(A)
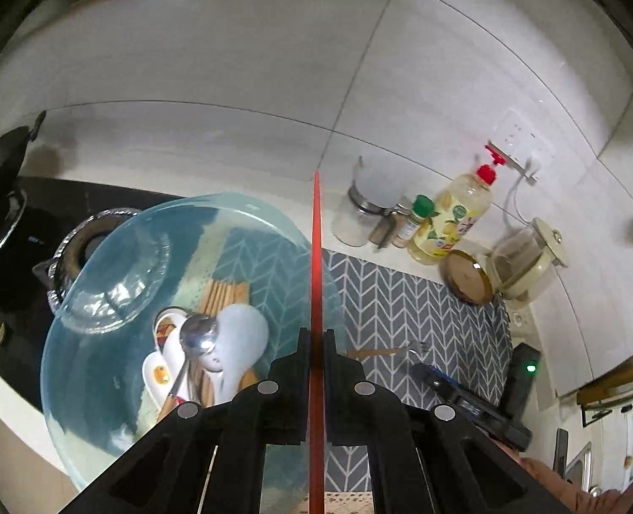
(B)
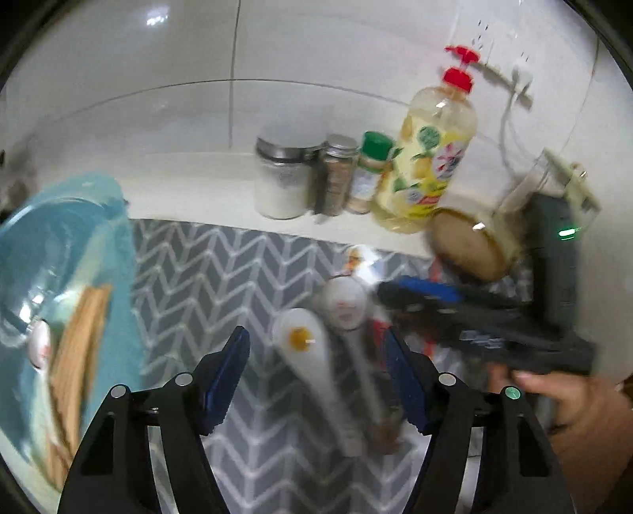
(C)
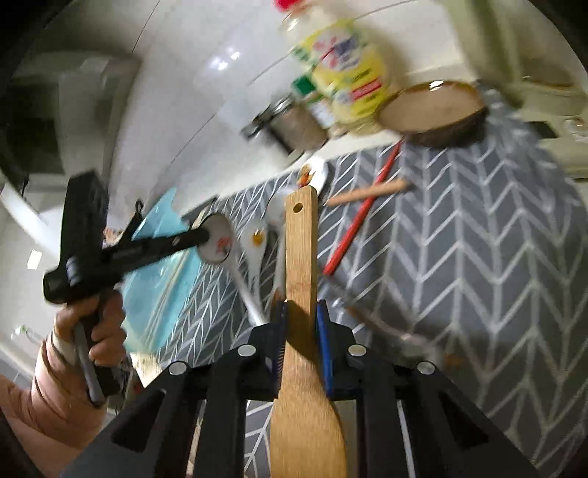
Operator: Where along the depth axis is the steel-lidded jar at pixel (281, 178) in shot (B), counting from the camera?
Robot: 26.1 cm
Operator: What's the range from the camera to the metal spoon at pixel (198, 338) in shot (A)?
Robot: 23.7 cm
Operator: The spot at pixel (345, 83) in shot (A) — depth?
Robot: 33.8 cm
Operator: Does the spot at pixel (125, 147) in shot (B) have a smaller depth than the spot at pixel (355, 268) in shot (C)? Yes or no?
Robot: no
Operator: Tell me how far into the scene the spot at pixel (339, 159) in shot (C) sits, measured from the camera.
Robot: 27.5 cm
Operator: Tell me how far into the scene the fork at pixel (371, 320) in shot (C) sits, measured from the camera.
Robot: 14.6 cm
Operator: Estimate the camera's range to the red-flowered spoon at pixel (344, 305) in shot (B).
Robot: 23.9 cm
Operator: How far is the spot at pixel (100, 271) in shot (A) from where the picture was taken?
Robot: 20.3 cm
